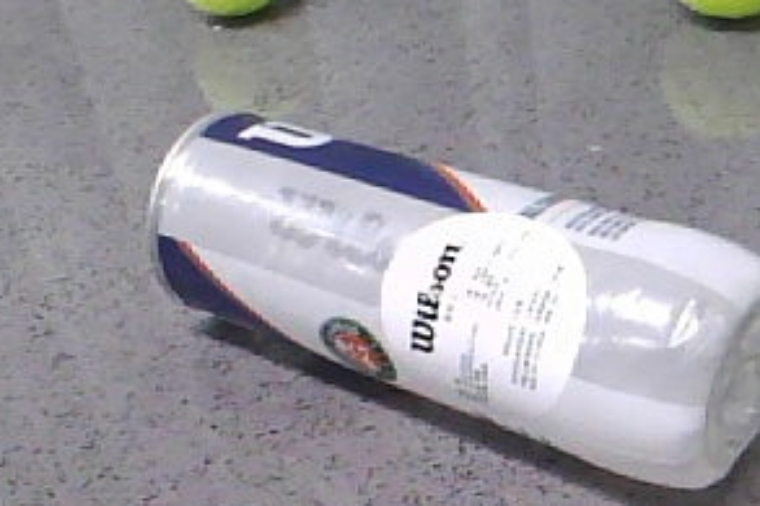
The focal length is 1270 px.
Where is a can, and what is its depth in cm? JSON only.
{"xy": [616, 336], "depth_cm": 35.2}
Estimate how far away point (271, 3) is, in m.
0.717
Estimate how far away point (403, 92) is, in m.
0.612
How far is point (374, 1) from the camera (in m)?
0.702
